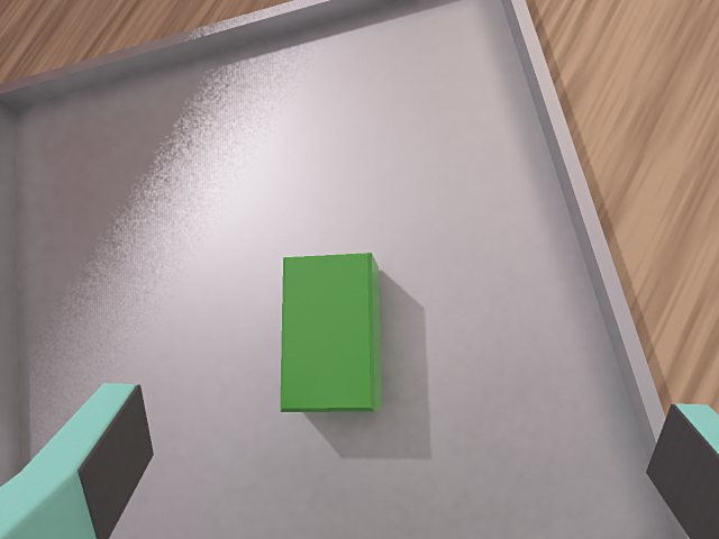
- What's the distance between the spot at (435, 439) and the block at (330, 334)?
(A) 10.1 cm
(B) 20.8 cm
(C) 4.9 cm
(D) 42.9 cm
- C
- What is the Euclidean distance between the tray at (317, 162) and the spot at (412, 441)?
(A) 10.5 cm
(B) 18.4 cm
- A
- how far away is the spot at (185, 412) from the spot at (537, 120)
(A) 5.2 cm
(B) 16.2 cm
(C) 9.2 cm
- B
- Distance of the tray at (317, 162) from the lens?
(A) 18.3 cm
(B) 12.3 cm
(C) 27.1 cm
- A
